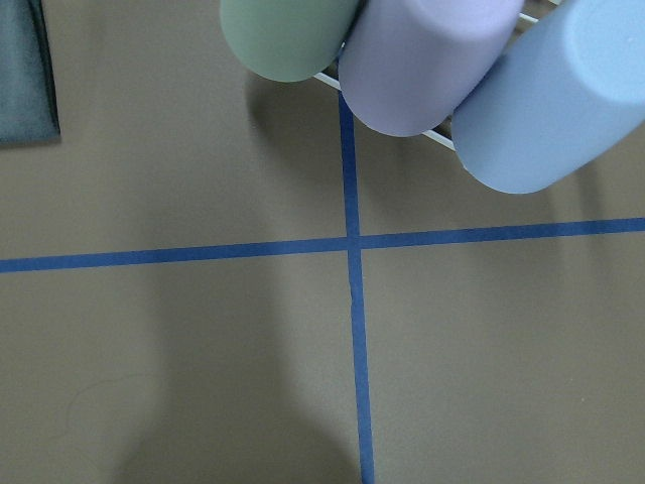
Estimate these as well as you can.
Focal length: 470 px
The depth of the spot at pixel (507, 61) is 21.6 cm.
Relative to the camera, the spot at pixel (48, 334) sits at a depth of 35.7 cm.
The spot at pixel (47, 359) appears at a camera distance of 35.8 cm.
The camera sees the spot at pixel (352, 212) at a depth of 34.7 cm.
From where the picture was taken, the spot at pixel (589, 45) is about 18.1 cm away.
